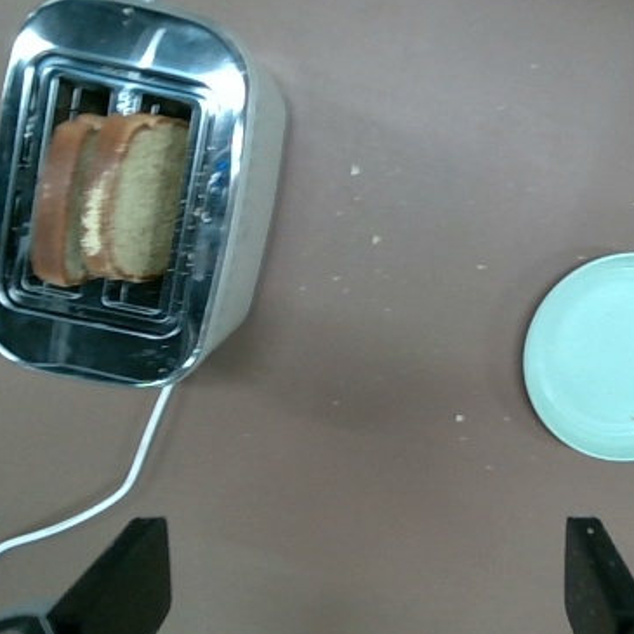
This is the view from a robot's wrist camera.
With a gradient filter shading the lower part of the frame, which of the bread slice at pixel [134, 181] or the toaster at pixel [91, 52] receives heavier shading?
the bread slice
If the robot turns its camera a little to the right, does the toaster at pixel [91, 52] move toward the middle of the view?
no
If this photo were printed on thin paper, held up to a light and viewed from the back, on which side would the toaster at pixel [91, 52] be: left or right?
right
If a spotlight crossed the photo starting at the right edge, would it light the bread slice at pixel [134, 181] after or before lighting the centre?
after
